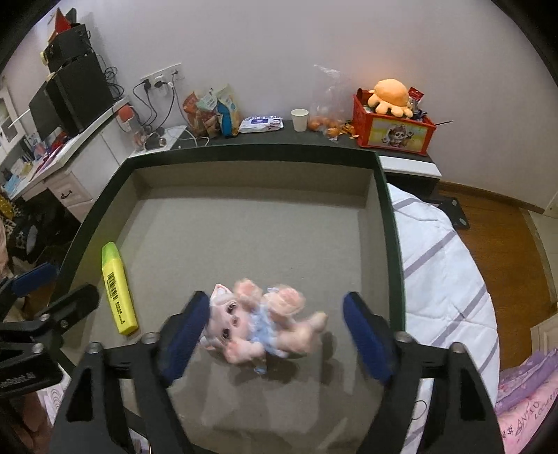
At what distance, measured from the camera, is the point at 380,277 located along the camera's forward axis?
134 millimetres

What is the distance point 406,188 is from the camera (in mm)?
759

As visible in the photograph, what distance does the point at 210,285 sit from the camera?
0.172m

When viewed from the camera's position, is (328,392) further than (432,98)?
No

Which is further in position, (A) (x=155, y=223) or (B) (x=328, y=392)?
(A) (x=155, y=223)

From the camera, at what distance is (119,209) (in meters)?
0.210

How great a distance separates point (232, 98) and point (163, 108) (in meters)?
0.384

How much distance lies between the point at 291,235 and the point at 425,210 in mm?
154

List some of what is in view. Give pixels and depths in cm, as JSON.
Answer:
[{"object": "white striped quilt", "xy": [446, 272], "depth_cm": 15.2}, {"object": "blue dress", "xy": [258, 321], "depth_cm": 11.0}]

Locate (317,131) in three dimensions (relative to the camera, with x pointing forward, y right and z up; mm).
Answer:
(843, 182, 470)

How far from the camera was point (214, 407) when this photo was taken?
0.384 feet

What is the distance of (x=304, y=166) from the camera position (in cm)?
19.0

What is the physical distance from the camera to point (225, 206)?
217 mm

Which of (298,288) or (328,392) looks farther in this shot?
(298,288)

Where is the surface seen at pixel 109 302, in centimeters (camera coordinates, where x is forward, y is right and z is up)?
(16.8, -17.4, -6.6)

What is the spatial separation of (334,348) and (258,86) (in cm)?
100.5

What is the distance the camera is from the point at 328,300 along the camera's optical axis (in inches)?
6.14

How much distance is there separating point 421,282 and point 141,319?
0.821 feet
